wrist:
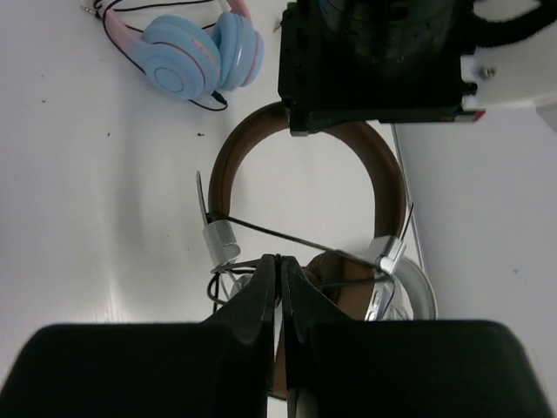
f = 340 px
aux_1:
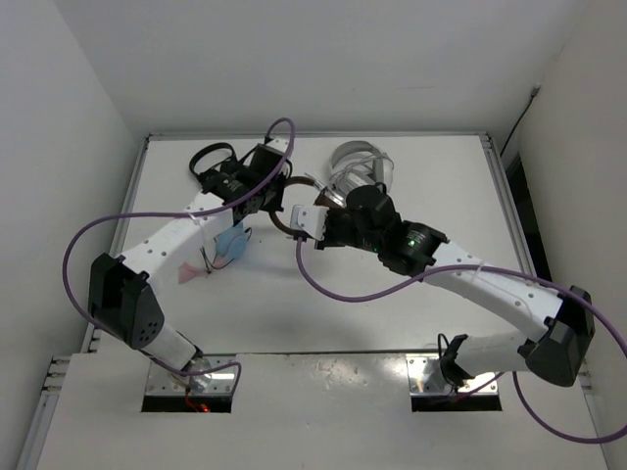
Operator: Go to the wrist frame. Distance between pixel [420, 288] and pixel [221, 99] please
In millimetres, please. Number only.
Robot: 408
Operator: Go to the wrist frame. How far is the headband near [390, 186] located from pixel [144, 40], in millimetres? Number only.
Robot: 288
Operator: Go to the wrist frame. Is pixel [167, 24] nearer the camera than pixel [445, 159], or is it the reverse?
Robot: pixel [167, 24]
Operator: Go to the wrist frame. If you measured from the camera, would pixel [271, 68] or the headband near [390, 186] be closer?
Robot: headband near [390, 186]
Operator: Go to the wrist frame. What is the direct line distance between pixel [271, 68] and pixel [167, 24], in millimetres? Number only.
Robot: 186
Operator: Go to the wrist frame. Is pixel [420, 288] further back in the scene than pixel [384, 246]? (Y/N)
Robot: Y.
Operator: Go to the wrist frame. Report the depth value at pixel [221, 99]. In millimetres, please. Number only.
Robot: 401
